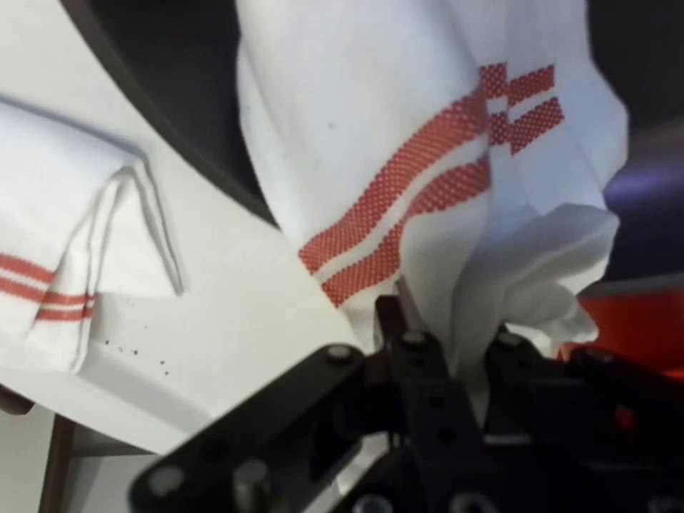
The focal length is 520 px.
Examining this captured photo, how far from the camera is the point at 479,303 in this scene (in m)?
0.145

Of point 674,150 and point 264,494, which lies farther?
point 674,150

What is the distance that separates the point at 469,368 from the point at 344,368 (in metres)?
0.043

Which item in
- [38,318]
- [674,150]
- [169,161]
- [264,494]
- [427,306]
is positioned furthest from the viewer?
[38,318]

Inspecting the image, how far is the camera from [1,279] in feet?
0.984

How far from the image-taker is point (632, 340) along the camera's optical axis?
24.7 cm

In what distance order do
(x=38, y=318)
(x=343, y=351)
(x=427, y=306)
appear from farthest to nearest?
(x=38, y=318)
(x=427, y=306)
(x=343, y=351)

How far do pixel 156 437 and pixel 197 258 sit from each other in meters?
0.309

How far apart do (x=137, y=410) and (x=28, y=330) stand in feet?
0.578

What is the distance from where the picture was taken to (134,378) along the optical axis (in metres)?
0.444

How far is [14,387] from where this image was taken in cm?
47.4

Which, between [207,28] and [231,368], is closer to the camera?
[207,28]

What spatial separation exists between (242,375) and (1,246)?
0.208m

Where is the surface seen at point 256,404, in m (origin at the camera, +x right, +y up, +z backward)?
(-0.017, -0.029, -0.101)

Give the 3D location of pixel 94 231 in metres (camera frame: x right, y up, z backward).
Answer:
(-0.137, 0.014, -0.287)

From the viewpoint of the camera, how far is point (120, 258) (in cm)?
30.7

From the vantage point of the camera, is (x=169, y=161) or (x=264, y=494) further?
(x=169, y=161)

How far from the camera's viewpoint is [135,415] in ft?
1.628

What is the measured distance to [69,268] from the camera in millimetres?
312

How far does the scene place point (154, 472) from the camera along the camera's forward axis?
0.083 meters

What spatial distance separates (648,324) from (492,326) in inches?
6.06

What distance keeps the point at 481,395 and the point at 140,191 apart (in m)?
0.212

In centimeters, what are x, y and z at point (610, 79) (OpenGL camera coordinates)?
(10.4, 6.9, -20.5)
